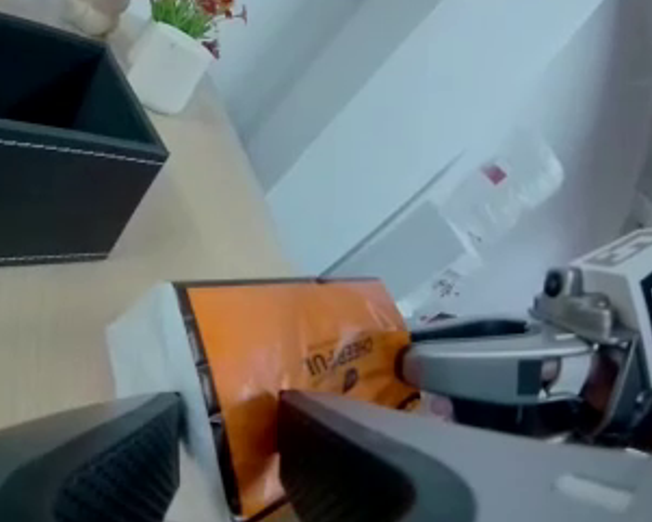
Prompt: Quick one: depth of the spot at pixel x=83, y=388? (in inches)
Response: around 5.0 inches

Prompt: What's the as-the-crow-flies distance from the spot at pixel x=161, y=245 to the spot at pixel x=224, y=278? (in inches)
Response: around 2.4 inches

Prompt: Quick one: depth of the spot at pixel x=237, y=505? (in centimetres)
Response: around 9.3 centimetres

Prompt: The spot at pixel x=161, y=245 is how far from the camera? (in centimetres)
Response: around 22.7 centimetres

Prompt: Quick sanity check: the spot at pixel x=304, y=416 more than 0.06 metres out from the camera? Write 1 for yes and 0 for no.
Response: 1

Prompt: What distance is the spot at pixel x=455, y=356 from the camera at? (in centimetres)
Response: around 17.5 centimetres

